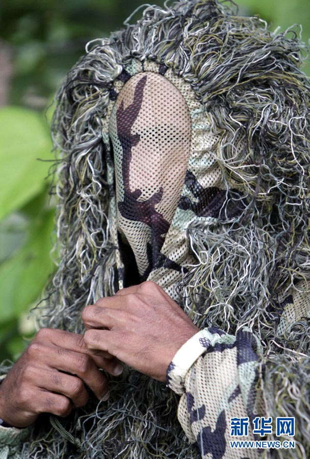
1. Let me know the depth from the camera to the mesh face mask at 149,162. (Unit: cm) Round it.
About 87 cm from the camera.
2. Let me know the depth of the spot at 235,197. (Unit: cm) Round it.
About 88 cm from the camera.
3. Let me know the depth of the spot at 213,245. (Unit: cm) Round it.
About 86 cm from the camera.
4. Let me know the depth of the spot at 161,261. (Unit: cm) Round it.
About 87 cm from the camera.
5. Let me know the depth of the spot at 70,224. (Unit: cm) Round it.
About 96 cm from the camera.
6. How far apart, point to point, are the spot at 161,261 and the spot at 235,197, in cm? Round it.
About 10 cm.
